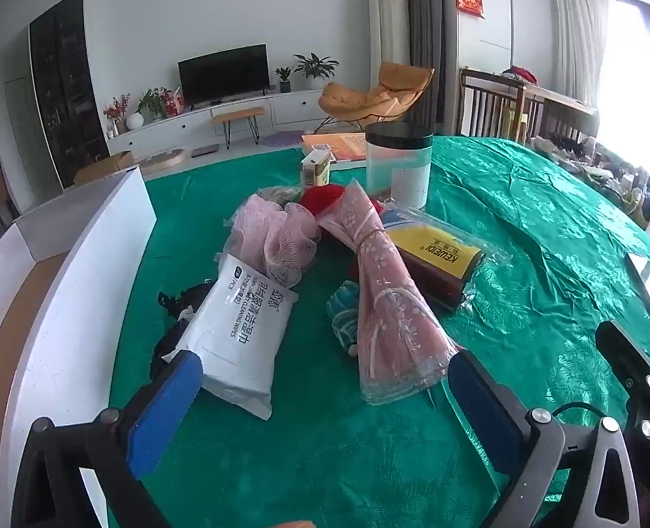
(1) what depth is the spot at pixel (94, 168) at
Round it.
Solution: 78 inches
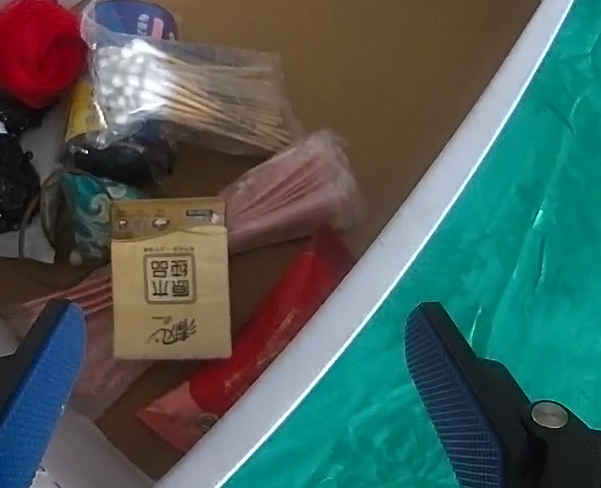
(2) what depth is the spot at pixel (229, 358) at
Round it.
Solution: 10 inches
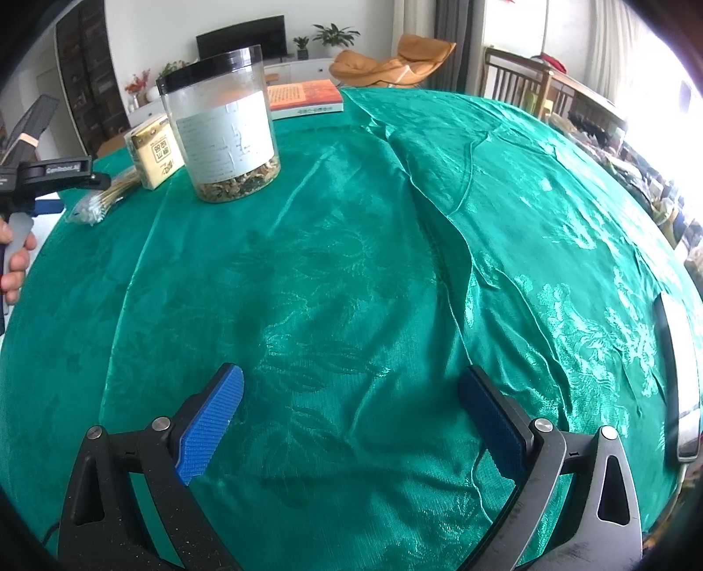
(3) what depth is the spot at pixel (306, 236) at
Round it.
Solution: 6 inches
